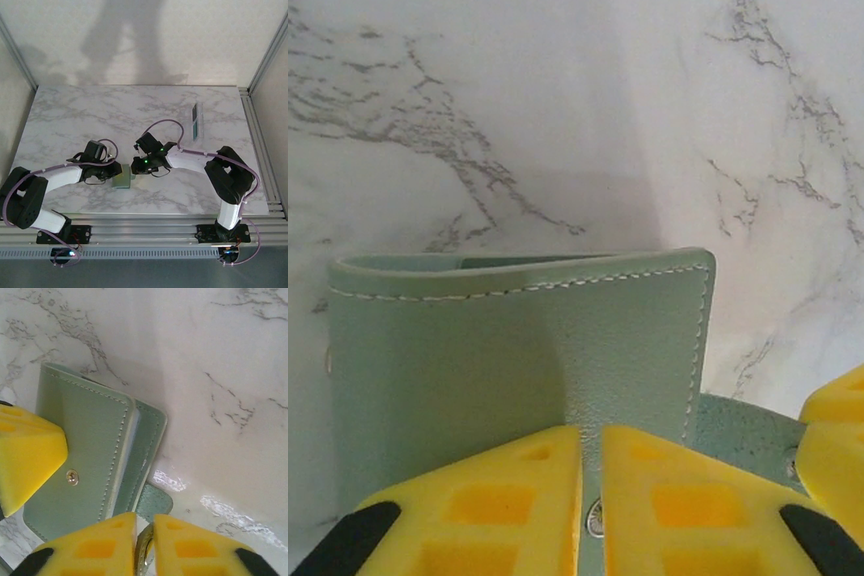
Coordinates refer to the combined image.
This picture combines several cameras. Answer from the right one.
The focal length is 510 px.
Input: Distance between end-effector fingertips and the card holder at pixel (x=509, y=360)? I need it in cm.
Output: about 2.9 centimetres
